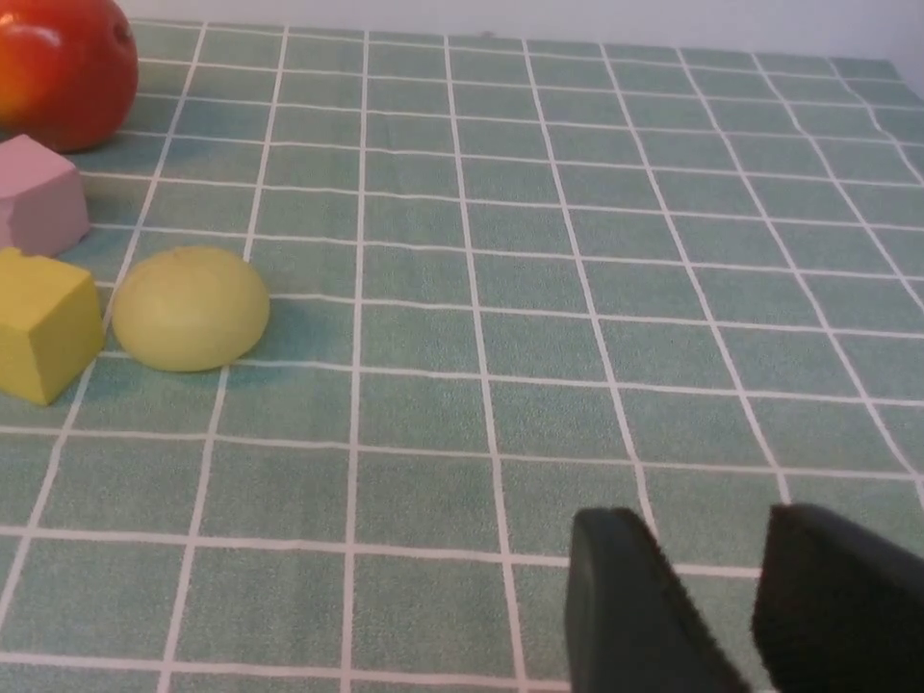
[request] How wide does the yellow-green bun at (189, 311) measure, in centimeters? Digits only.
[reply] 5.5
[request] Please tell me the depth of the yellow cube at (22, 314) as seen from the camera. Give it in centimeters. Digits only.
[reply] 28.5
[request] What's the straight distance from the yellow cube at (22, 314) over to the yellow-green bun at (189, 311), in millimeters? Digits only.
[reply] 53
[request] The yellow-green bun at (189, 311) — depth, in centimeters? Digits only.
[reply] 29.9
